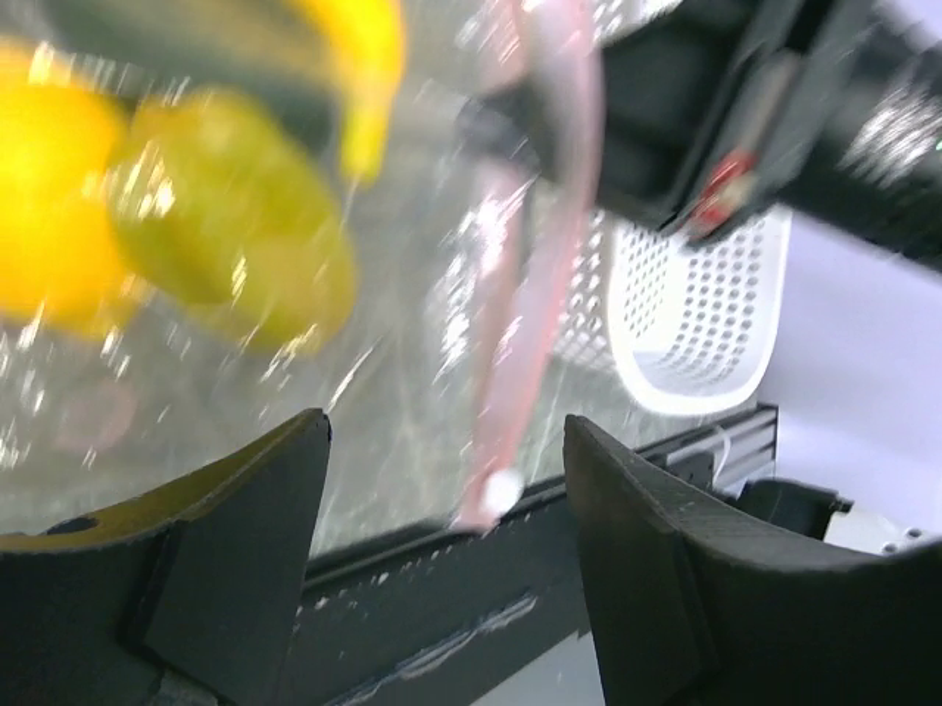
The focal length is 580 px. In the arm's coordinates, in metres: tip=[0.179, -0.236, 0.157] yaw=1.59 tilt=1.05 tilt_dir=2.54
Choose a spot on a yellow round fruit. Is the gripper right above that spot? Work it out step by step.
Yellow round fruit: pixel (64, 138)
Spot straight below the gripper: (218, 372)
Error right in the picture ~ -0.069 m
Error up in the picture ~ 0.070 m
Picture right, in the arm's axes = (cos(yaw), sin(yaw)) = (cos(1.59), sin(1.59)) = (-0.019, 1.000)
Picture up, in the arm's axes = (-sin(yaw), cos(yaw)) = (-1.000, -0.019)
Move = error right * picture right + error up * picture up = -0.069 * (-0.019, 1.000) + 0.070 * (-1.000, -0.019) = (-0.069, -0.070) m
Goal = tip + move = (0.179, -0.236) + (-0.069, -0.070) = (0.110, -0.306) m
Distance to move = sqrt((-0.069)**2 + (-0.070)**2) = 0.098 m
Lined up (within 0.02 m)? 0.098 >= 0.02, so no
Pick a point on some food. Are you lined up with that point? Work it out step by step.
Food: pixel (227, 219)
Spot straight below the gripper: (218, 372)
Error right in the picture ~ -0.035 m
Error up in the picture ~ 0.053 m
Picture right, in the arm's axes = (cos(yaw), sin(yaw)) = (cos(1.59), sin(1.59)) = (-0.019, 1.000)
Picture up, in the arm's axes = (-sin(yaw), cos(yaw)) = (-1.000, -0.019)
Move = error right * picture right + error up * picture up = -0.035 * (-0.019, 1.000) + 0.053 * (-1.000, -0.019) = (-0.052, -0.036) m
Goal = tip + move = (0.179, -0.236) + (-0.052, -0.036) = (0.127, -0.272) m
Distance to move = sqrt((-0.052)**2 + (-0.036)**2) = 0.063 m
Lined up (within 0.02 m)? 0.063 >= 0.02, so no
